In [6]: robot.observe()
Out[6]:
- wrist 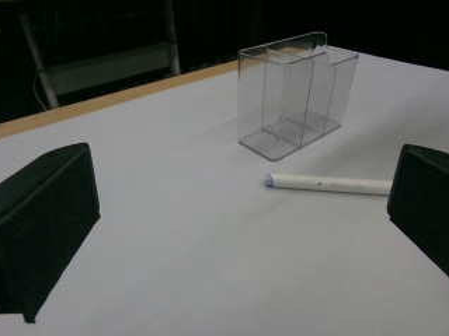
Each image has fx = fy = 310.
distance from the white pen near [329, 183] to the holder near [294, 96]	3 inches
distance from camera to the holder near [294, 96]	11 inches
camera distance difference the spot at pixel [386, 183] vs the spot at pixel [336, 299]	3 inches
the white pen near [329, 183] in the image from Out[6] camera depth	11 inches
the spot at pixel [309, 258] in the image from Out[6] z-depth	9 inches
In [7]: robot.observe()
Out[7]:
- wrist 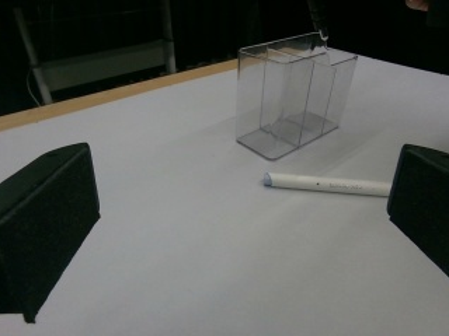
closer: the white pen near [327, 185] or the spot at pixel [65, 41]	The white pen near [327, 185]
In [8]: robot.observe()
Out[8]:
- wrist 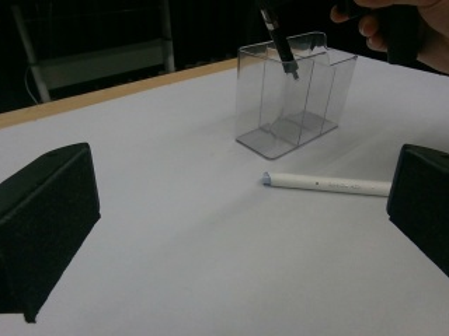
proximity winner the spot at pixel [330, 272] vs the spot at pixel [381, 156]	The spot at pixel [330, 272]
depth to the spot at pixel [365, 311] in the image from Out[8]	7 inches
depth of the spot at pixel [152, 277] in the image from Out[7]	8 inches
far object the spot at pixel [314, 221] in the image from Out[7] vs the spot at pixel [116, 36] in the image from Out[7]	The spot at pixel [116, 36] in the image from Out[7]
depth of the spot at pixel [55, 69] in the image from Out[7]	62 inches
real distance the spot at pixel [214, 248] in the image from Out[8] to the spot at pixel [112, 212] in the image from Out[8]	4 inches
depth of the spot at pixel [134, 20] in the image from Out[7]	81 inches
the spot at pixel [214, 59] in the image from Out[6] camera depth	108 inches
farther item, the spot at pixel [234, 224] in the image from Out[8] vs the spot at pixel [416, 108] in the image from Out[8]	The spot at pixel [416, 108] in the image from Out[8]
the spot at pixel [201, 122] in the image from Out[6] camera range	16 inches
